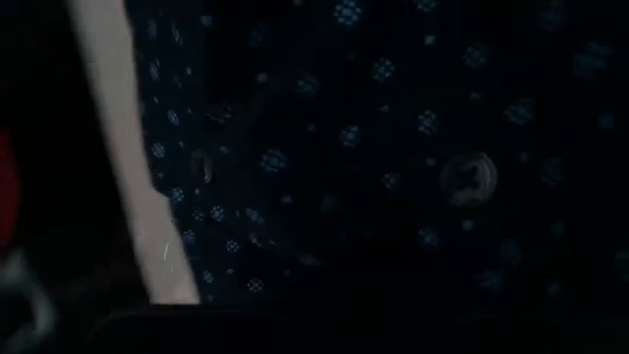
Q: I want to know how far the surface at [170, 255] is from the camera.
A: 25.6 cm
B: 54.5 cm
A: A
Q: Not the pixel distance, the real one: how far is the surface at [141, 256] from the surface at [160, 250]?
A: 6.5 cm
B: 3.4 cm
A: B
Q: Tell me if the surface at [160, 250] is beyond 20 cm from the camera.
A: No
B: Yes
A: B
